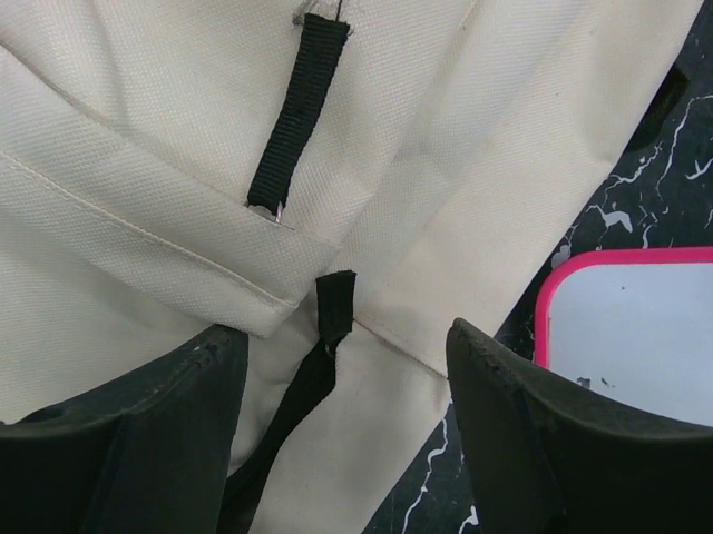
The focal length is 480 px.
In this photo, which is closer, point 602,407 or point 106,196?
point 602,407

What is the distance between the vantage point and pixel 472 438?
11.6cm

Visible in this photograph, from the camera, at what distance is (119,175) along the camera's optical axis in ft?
0.371

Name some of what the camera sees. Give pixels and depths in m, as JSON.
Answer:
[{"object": "black strap", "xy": [299, 124], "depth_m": 0.122}]

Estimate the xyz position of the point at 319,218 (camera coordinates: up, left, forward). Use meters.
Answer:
(0.013, 0.010, 0.128)

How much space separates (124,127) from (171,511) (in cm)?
8.6

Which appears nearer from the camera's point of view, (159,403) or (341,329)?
(159,403)

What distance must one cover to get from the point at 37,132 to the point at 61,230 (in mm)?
23

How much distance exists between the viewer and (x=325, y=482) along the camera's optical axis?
171 mm

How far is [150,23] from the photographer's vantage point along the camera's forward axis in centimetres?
11.6

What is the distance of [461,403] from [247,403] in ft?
0.237

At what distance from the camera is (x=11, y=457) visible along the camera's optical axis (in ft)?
0.152

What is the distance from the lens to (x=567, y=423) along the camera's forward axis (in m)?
0.070

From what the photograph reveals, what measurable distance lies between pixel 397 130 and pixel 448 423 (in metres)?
0.143

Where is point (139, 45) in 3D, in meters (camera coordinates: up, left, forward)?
(0.054, 0.052, 0.116)

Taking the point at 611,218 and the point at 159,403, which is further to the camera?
the point at 611,218

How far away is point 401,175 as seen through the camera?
152mm

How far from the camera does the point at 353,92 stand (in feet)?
0.405
